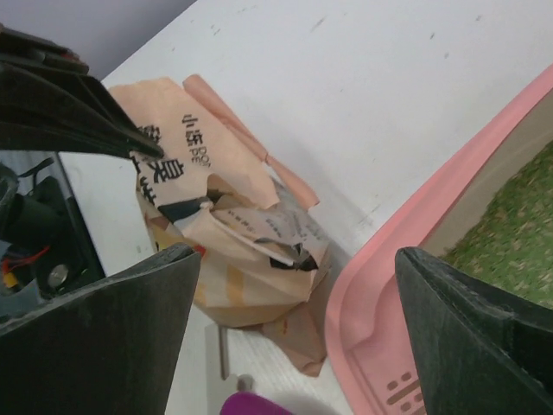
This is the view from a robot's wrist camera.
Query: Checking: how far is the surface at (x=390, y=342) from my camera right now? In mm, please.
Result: 228
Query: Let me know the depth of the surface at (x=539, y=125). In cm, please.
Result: 29
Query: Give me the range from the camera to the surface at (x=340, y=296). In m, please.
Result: 0.25
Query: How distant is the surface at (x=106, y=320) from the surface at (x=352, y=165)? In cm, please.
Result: 35
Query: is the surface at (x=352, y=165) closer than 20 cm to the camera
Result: no
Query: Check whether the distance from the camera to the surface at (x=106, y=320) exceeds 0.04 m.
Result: yes
